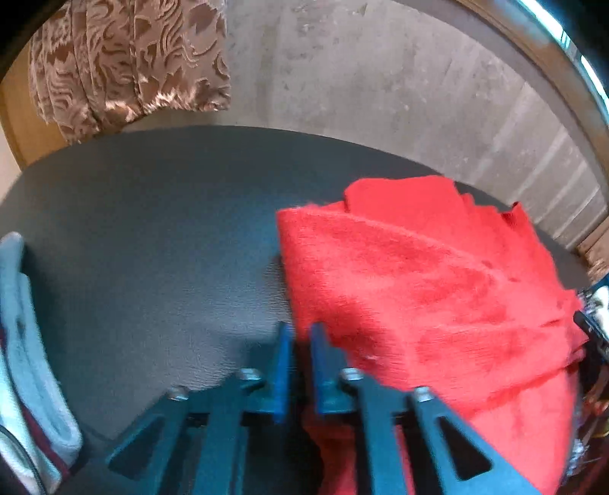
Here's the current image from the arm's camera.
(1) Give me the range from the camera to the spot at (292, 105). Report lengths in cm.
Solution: 38.7
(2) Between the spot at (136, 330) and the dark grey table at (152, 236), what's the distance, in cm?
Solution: 9.3
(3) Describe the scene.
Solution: A robot gripper with two dark fingers is over a dark, rounded surface, close to a crumpled red cloth. A folded light blue cloth lies at the left edge. Shiny brown patterned fabric hangs at the top left, in front of a grey floor.
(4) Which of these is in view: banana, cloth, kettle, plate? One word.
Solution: Cloth
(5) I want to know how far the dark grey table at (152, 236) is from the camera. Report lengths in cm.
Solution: 19.3
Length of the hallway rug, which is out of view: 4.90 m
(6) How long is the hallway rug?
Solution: 4.90 m
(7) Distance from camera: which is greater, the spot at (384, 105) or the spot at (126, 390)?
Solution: spot at (384, 105)
